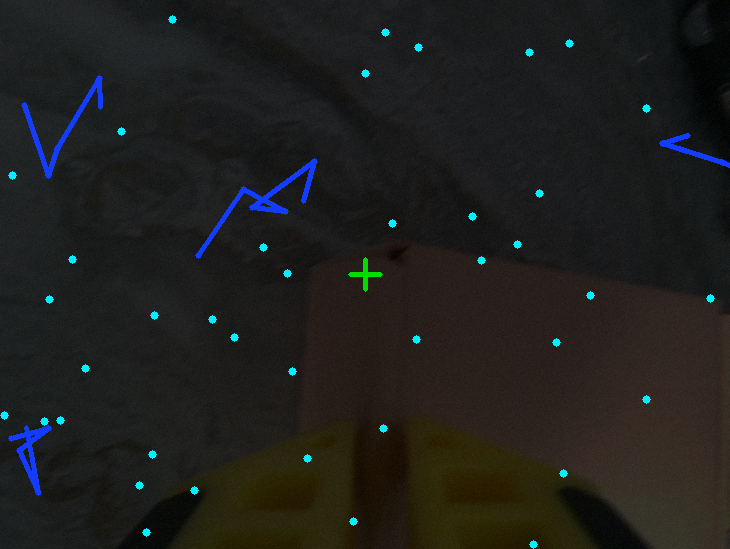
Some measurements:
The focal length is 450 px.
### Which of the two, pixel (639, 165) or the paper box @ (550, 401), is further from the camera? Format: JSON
{"answer": "pixel (639, 165)"}

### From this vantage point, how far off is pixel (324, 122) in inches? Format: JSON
{"answer_in": 5.1}

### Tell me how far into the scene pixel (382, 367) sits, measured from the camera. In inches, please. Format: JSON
{"answer_in": 3.5}

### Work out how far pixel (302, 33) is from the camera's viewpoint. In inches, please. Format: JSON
{"answer_in": 4.9}

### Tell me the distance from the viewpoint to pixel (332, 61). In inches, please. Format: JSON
{"answer_in": 5.1}

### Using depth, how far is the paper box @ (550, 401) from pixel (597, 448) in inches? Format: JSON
{"answer_in": 1.0}

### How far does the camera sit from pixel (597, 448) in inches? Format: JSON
{"answer_in": 5.0}

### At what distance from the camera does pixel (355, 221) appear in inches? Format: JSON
{"answer_in": 5.3}

